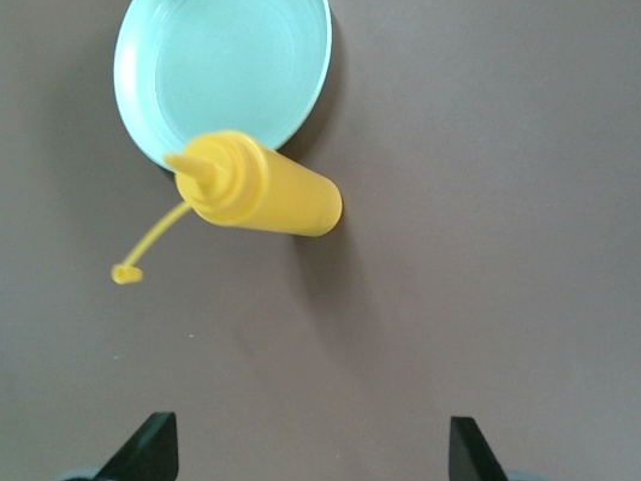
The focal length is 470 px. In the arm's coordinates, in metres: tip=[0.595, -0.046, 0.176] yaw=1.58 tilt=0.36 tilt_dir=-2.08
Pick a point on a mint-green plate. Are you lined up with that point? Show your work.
Mint-green plate: pixel (223, 47)
Going straight down, the gripper lands at: (408, 353)
Error right in the image ~ -0.150 m
Error up in the image ~ 0.249 m
Image right, in the arm's axes = (cos(yaw), sin(yaw)) = (cos(1.58), sin(1.58)) = (-0.009, 1.000)
Image up, in the arm's axes = (-sin(yaw), cos(yaw)) = (-1.000, -0.009)
Move = error right * image right + error up * image up = -0.150 * (-0.009, 1.000) + 0.249 * (-1.000, -0.009) = (-0.248, -0.152) m
Goal = tip + move = (0.595, -0.046) + (-0.248, -0.152) = (0.347, -0.198) m
Length of the move = sqrt((-0.248)**2 + (-0.152)**2) = 0.291 m
Lined up (within 0.02 m)? 0.291 >= 0.02, so no
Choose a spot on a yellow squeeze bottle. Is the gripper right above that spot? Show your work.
Yellow squeeze bottle: pixel (233, 182)
Going straight down, the gripper lands at: (408, 353)
Error right in the image ~ -0.054 m
Error up in the image ~ 0.098 m
Image right, in the arm's axes = (cos(yaw), sin(yaw)) = (cos(1.58), sin(1.58)) = (-0.009, 1.000)
Image up, in the arm's axes = (-sin(yaw), cos(yaw)) = (-1.000, -0.009)
Move = error right * image right + error up * image up = -0.054 * (-0.009, 1.000) + 0.098 * (-1.000, -0.009) = (-0.098, -0.055) m
Goal = tip + move = (0.595, -0.046) + (-0.098, -0.055) = (0.497, -0.101) m
Length of the move = sqrt((-0.098)**2 + (-0.055)**2) = 0.112 m
Lined up (within 0.02 m)? 0.112 >= 0.02, so no
